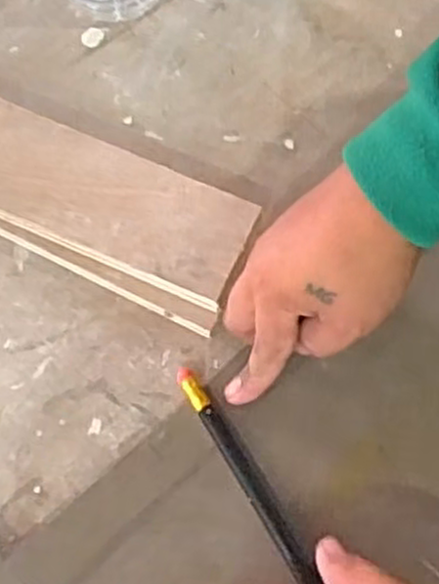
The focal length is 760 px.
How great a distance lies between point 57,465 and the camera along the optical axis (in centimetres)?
44.2

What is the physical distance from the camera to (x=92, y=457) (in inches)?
17.39

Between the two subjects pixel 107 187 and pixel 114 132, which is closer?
pixel 107 187

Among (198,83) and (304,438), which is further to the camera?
(198,83)

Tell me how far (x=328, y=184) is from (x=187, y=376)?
0.139m

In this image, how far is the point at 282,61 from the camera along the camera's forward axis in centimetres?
52.3

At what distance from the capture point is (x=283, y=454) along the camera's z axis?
0.435 m

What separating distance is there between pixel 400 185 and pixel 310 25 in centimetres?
24.3

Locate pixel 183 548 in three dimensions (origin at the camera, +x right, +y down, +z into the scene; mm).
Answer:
(-17, 129, 417)

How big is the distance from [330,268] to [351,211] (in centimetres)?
2.9

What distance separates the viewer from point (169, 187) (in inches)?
17.93

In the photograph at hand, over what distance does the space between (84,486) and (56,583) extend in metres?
0.049

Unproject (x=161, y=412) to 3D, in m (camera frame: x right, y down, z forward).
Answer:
(-0.031, 0.066, 0.448)

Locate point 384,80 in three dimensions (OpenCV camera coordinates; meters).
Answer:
(0.117, -0.150, 0.514)

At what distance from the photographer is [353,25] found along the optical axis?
535 millimetres

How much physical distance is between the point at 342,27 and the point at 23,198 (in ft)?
0.852

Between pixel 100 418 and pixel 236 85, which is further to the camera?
pixel 236 85

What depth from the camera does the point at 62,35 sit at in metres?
0.539

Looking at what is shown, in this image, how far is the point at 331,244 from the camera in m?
0.363

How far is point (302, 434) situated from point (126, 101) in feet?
0.825

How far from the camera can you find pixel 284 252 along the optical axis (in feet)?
1.246
